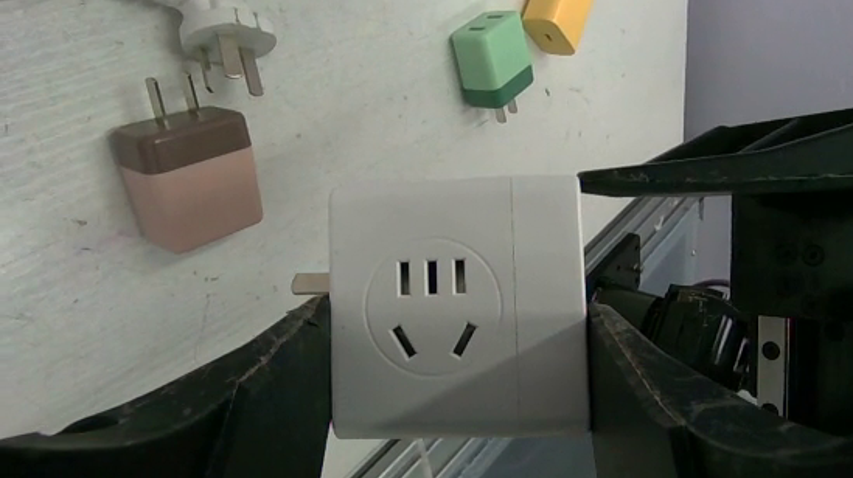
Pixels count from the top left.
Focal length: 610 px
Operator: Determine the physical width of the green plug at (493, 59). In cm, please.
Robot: Around 4.6cm across.
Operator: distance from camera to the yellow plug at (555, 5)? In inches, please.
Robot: Roughly 15.0in.
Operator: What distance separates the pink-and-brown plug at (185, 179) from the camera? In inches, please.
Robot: The pink-and-brown plug at (185, 179) sits about 8.4in away.
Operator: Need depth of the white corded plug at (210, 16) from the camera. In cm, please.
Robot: Maybe 21.1cm.
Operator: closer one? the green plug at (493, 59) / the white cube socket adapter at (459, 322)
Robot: The white cube socket adapter is closest.
